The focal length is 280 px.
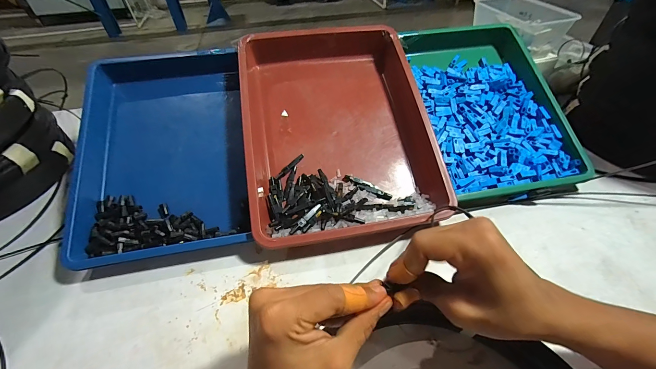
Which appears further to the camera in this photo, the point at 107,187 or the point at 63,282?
the point at 107,187

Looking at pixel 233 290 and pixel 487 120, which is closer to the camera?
pixel 233 290

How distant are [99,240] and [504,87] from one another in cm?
65.0

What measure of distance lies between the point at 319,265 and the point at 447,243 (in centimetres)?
19.6

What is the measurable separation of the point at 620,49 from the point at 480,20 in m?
0.255

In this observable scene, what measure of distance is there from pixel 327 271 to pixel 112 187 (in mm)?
321

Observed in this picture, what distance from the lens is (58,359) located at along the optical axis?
0.948 feet

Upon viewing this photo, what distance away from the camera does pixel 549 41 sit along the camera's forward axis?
54.1cm

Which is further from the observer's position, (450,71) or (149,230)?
(450,71)

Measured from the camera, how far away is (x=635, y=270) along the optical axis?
0.337 metres

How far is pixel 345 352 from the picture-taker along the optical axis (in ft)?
0.653

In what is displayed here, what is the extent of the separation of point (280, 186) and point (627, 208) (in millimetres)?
493

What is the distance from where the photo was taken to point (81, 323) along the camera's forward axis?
1.026 ft

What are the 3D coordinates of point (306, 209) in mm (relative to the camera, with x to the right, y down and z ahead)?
(-30, 35, 388)

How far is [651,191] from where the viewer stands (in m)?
0.420

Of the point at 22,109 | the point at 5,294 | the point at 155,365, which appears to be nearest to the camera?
the point at 155,365

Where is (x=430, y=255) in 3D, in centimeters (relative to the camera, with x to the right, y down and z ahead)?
(7.4, 5.1, 20.5)

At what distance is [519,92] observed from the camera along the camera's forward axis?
48.1 centimetres

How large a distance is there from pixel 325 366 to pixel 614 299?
0.339 m

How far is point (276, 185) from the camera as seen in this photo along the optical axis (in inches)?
16.15

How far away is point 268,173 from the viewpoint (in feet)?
1.364

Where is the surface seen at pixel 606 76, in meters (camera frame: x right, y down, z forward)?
(0.437, -0.169, 0.444)

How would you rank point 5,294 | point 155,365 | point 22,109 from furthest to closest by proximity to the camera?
point 22,109, point 5,294, point 155,365
